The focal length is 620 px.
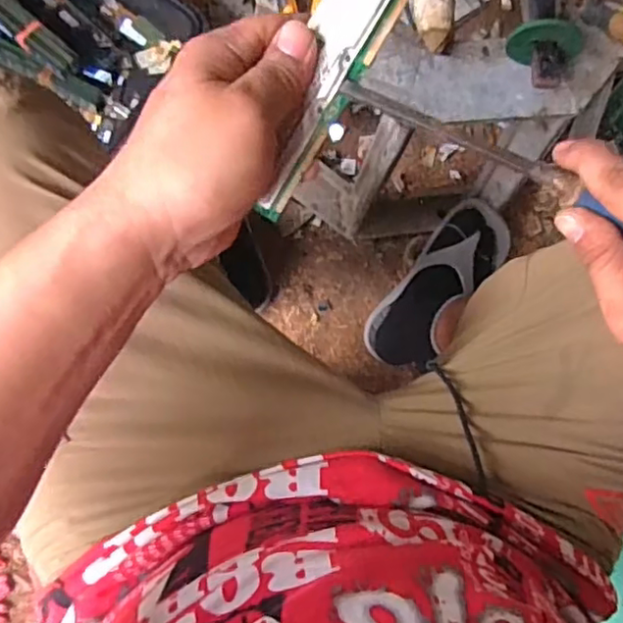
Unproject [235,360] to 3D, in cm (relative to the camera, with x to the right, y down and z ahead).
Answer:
(-4.7, 3.2, 41.5)

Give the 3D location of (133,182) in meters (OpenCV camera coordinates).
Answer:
(-0.065, -0.048, 0.243)

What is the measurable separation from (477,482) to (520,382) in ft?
0.27

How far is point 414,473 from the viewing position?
14.92 inches

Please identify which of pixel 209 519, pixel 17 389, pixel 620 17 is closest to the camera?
pixel 17 389

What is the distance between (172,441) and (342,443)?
0.11 m

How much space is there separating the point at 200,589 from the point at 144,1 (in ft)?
2.57

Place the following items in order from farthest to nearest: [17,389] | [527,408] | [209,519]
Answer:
1. [527,408]
2. [209,519]
3. [17,389]

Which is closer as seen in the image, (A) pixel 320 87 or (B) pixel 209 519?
(A) pixel 320 87

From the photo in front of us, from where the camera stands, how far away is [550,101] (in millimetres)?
539

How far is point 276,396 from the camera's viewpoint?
1.360 feet

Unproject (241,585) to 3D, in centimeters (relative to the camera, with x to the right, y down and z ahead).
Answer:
(-3.1, 13.0, 30.3)

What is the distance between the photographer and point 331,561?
12.07 inches

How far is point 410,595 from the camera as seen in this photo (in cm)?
29.0

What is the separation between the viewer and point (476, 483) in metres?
0.39

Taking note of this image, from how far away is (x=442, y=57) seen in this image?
0.54 meters

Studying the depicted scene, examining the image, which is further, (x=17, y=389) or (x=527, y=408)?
(x=527, y=408)

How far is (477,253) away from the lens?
2.693 ft

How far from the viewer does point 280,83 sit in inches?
10.16

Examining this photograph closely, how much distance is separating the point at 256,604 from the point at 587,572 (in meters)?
0.24

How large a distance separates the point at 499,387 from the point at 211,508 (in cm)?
20.8

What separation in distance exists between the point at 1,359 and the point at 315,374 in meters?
0.22

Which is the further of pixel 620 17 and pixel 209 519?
pixel 620 17
